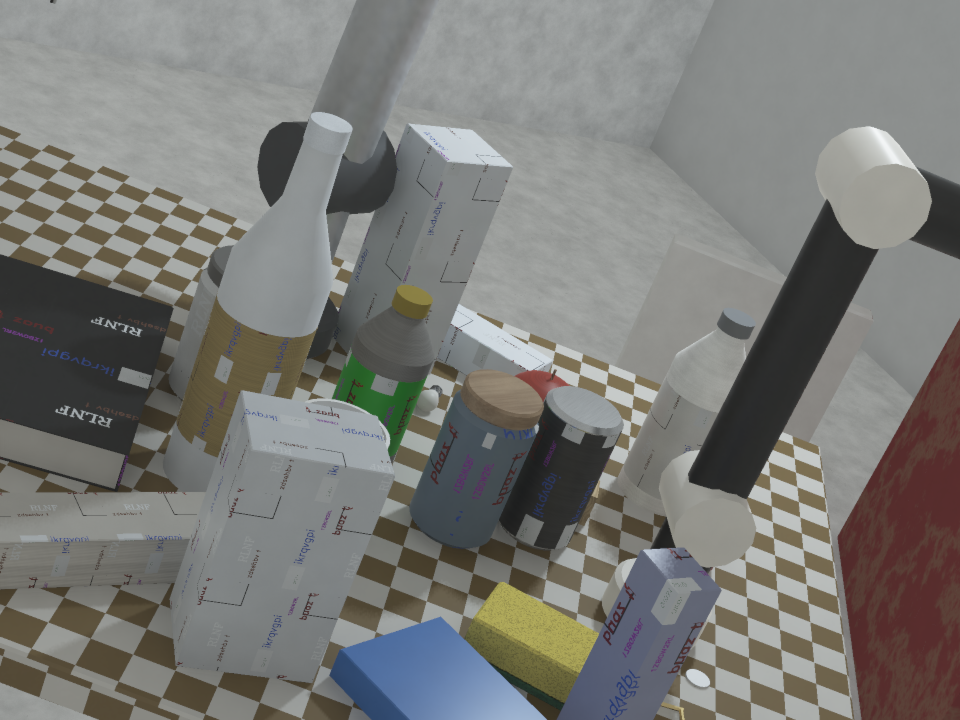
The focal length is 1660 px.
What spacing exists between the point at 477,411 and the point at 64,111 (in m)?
2.57

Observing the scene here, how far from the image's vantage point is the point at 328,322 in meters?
1.47

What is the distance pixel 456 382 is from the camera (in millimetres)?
1534

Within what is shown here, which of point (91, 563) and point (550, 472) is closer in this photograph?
point (91, 563)

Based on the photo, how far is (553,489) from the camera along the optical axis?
4.288 feet

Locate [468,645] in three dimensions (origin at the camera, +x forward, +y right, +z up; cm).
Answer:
(115.3, -0.8, -19.9)

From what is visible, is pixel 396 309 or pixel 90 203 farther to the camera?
pixel 90 203

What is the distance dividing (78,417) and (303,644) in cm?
26.1

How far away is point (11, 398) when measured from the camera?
3.925 ft

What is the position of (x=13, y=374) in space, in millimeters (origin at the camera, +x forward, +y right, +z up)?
(1224, -345, -11)

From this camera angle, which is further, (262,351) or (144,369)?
(144,369)

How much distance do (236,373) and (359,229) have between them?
2.44m

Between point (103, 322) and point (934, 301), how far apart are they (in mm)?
2883

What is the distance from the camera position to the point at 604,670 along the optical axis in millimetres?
1095

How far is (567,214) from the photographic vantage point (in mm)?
4129

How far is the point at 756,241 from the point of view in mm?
4407

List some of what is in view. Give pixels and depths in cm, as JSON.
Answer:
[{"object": "bottle", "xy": [685, 407], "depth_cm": 141.1}, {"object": "box", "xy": [426, 228], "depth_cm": 141.9}]

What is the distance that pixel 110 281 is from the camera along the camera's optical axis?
4.810 feet
